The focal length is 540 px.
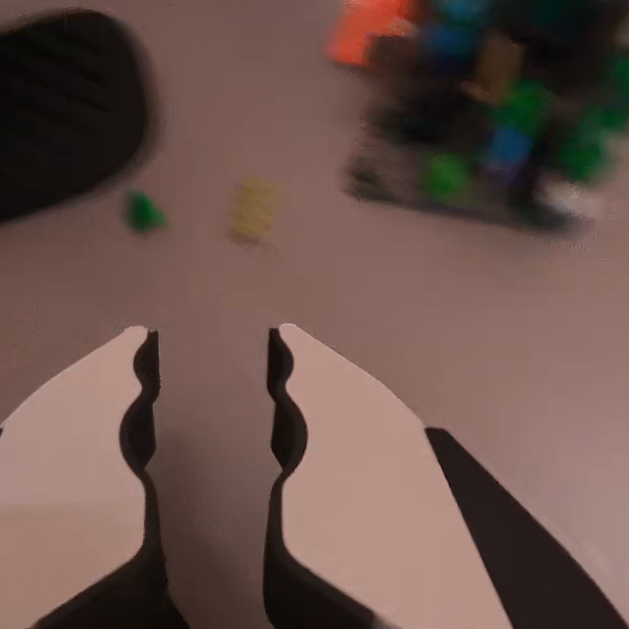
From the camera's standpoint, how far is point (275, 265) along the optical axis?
0.839 feet

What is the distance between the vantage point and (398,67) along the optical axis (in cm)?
29.7

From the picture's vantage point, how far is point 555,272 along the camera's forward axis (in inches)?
9.94

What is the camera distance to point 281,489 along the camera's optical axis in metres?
0.080

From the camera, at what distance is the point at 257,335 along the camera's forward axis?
0.240 metres

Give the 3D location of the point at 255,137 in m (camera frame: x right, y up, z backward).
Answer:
(-0.035, 0.089, -0.289)

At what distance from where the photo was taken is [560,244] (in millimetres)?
259

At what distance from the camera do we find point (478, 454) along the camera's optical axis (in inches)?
8.59

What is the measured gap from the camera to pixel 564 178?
25.2 centimetres

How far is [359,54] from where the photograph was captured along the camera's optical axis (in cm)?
30.6
